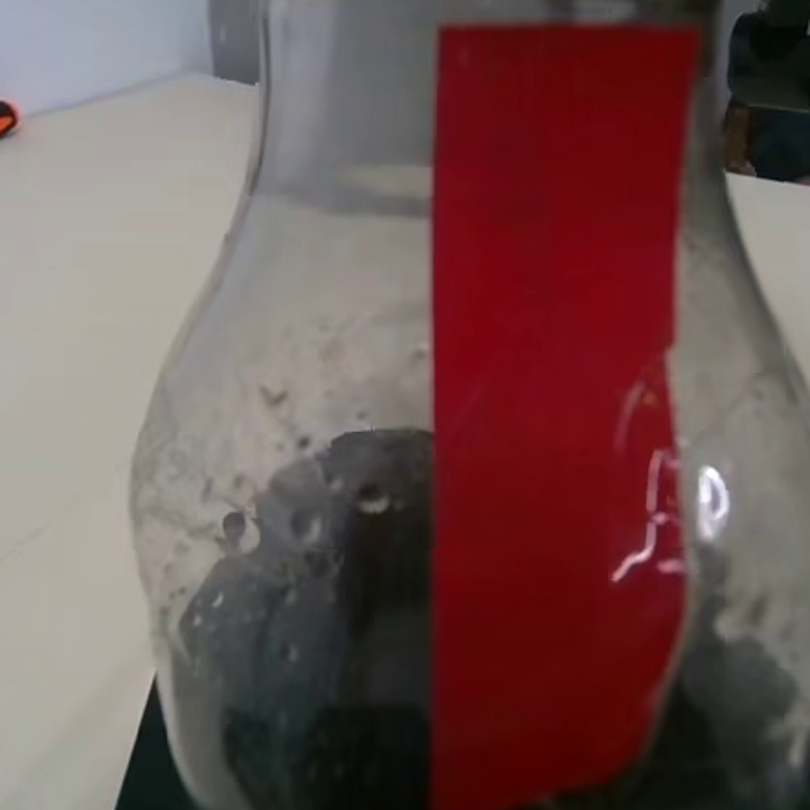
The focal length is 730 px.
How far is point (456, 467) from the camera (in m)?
0.076
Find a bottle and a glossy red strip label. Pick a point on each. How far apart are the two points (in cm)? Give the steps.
Bottle: at (489, 504), depth ≈ 7.4 cm
Glossy red strip label: at (562, 118), depth ≈ 7.8 cm
Gap in the image plane ≈ 4.2 cm
Depth gap = 7.8 - 7.4 = 0.4 cm
Distance = √(gap in the image plane² + depth gap²) = √(4.2² + 0.4²) = 4.2 cm
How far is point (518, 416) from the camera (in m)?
0.076
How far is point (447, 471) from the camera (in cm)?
7.6
